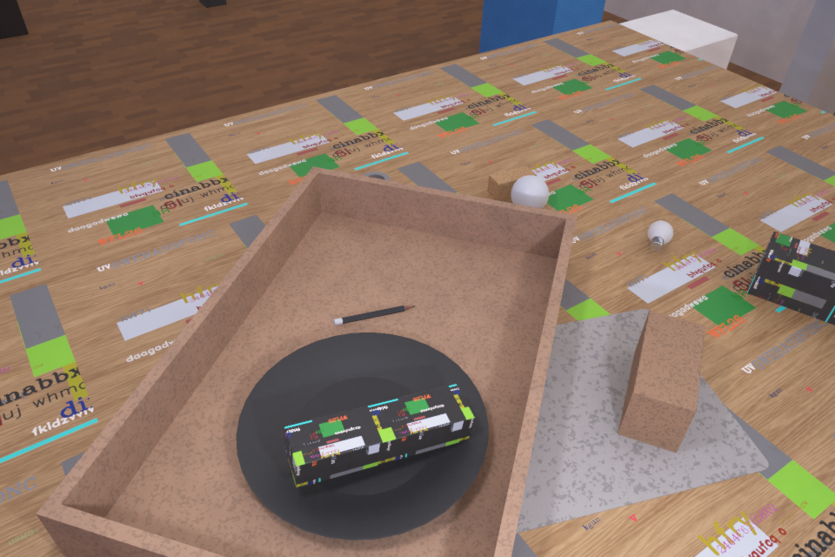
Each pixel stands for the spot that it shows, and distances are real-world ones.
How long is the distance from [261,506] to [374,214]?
49.0 cm

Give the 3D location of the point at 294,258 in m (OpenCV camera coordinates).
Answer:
(-0.177, -0.028, 0.956)

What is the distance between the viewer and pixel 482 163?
3.855ft

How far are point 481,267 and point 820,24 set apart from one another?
1812mm

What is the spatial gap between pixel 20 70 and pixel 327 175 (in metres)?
2.628

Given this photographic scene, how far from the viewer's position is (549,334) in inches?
29.62

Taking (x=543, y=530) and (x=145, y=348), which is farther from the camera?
(x=145, y=348)

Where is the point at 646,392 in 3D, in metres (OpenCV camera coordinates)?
(0.239, 0.118, 0.692)

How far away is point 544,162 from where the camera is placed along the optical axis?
1.183m

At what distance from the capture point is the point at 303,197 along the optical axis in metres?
0.962

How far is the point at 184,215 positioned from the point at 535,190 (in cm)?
54.5

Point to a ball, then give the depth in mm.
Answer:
(530,191), 1021 mm

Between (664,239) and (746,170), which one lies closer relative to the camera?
(664,239)

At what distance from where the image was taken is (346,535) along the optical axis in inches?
24.35

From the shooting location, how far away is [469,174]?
114.6cm

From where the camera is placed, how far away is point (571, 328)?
86.5 cm

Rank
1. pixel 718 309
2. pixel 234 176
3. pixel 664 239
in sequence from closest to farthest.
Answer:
pixel 718 309
pixel 664 239
pixel 234 176

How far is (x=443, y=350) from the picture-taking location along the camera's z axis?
2.716 ft

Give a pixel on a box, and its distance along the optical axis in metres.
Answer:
(505, 182), 1.069 metres
